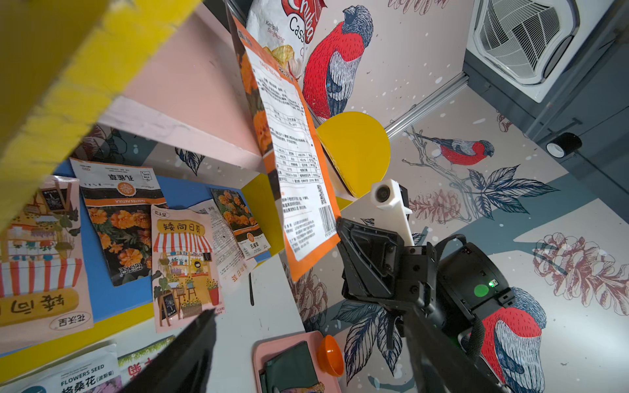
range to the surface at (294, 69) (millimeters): 405
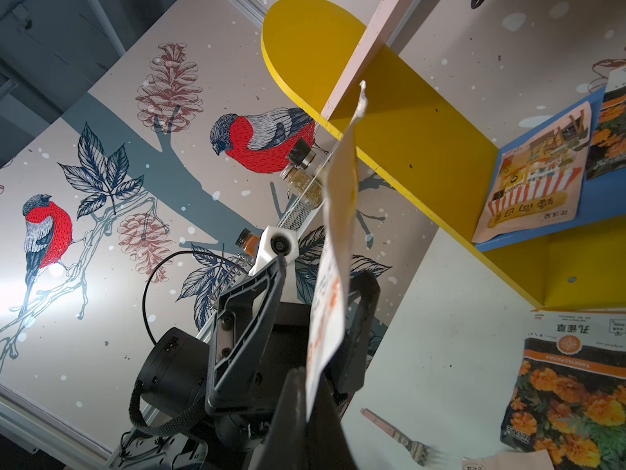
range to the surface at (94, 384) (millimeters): 555
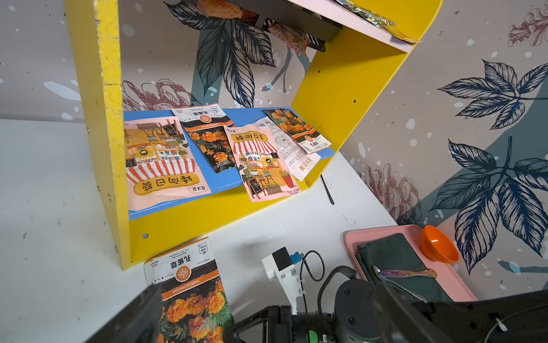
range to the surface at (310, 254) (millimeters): 513
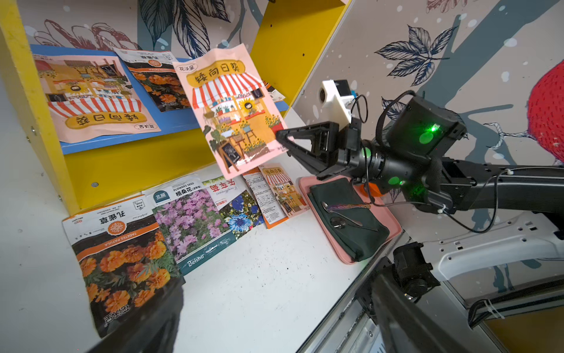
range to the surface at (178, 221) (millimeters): 376
